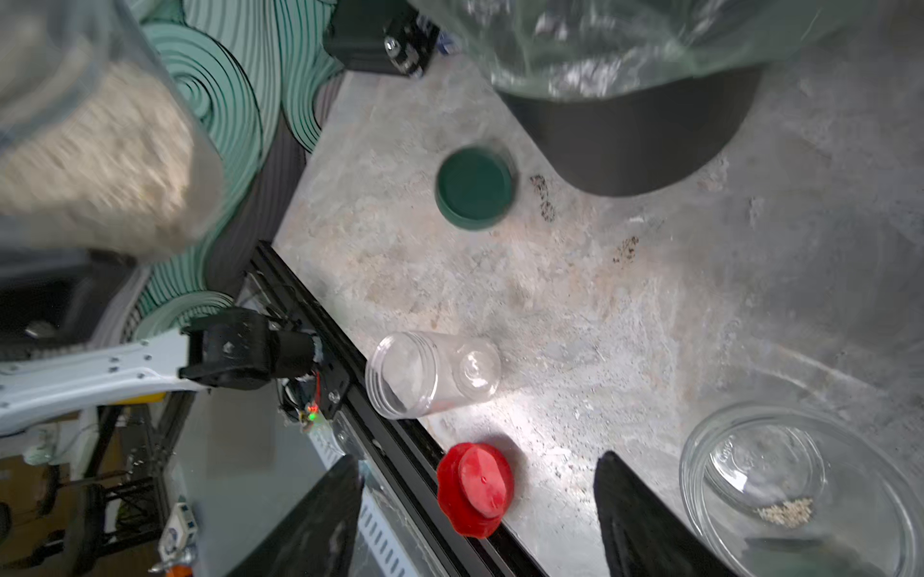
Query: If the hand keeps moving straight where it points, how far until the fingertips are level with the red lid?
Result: For the fingertips to be even with the red lid, the arm must advance 14.3 cm.
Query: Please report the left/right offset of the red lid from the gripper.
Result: I need to move sideways to line up with the red lid, and the move is 0.1 cm to the right.
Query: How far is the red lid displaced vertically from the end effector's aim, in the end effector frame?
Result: In the gripper's frame, the red lid's up/down displacement from the approach line is 20.4 cm down.
